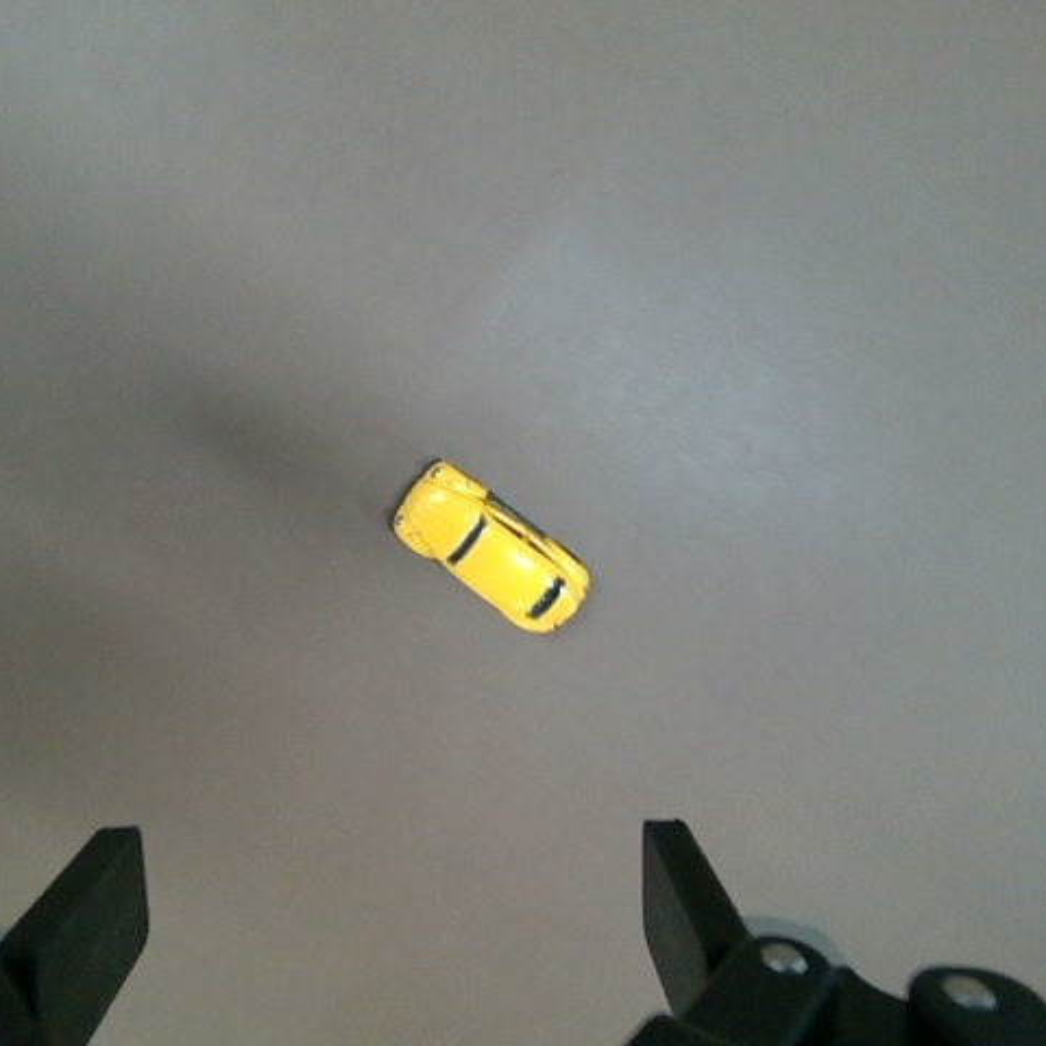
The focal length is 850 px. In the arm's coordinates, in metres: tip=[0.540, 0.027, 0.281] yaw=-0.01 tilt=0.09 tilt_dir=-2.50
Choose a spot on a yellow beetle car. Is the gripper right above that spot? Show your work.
Yellow beetle car: at (449, 517)
Spot straight below the gripper: (461, 563)
Offset right in the image ≈ -0.006 m
Offset up in the image ≈ 0.022 m
Image right, in the arm's axes = (cos(yaw), sin(yaw)) = (cos(-0.01), sin(-0.01)) = (1.000, -0.010)
Image up, in the arm's axes = (-sin(yaw), cos(yaw)) = (0.010, 1.000)
Move = offset right · image right + offset up · image up = -0.006 · (1.000, -0.010) + 0.022 · (0.010, 1.000) = (-0.006, 0.022) m
New position = tip + move = (0.540, 0.027) + (-0.006, 0.022) = (0.534, 0.049) m
Distance to move = √((-0.006)² + 0.022²) = 0.023 m
Lined up (within 0.02 m)? 0.023 ≥ 0.02, so no
